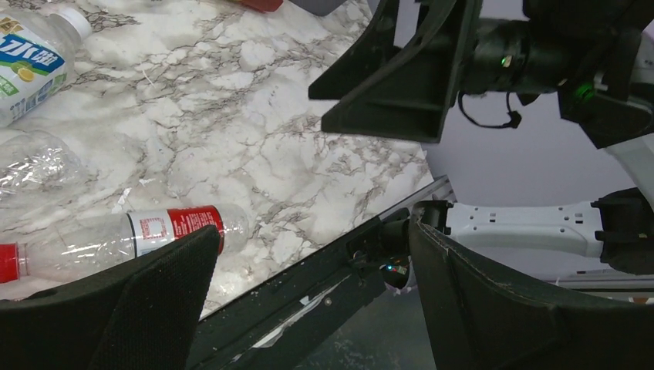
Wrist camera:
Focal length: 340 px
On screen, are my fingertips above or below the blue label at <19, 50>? Below
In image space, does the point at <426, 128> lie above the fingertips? Yes
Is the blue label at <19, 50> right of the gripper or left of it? Left
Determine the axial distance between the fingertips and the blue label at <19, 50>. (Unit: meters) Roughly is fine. 0.20 metres
